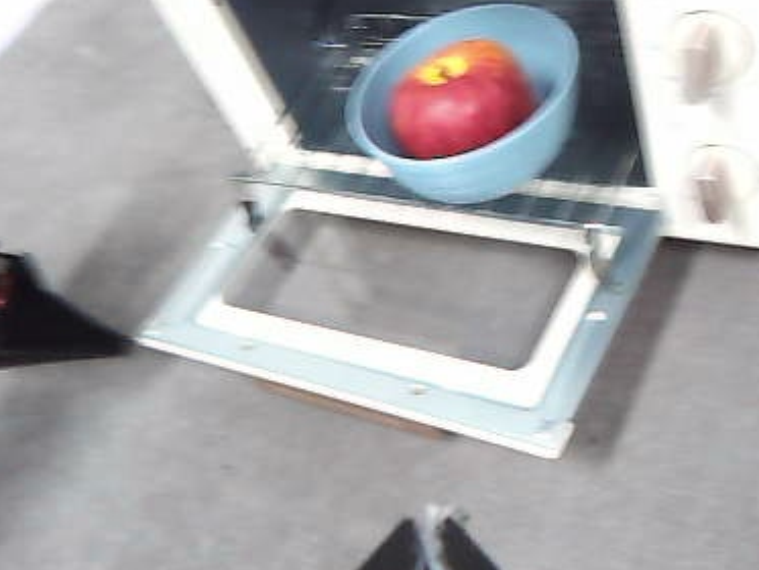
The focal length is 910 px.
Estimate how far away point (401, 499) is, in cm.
49.8
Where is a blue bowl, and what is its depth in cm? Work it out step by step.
Location: (489, 172)
Edge pixels: (395, 178), (556, 17)
Apparent size = √((556 - 395)² + (178 - 17)²) = 228 px
Physical size ≈ 11.5 cm
Distance = focal length · physical size / apparent size = 910 · 11.5 / 228 = 45.9 cm
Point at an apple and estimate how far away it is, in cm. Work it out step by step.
Location: (462, 96)
Edge pixels: (393, 132), (520, 68)
Apparent size = √((520 - 393)² + (132 - 68)²) = 142 px
Physical size ≈ 7.1 cm
Distance = focal length · physical size / apparent size = 910 · 7.1 / 142 = 45.5 cm
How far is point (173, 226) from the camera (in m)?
0.704
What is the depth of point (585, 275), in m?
0.511
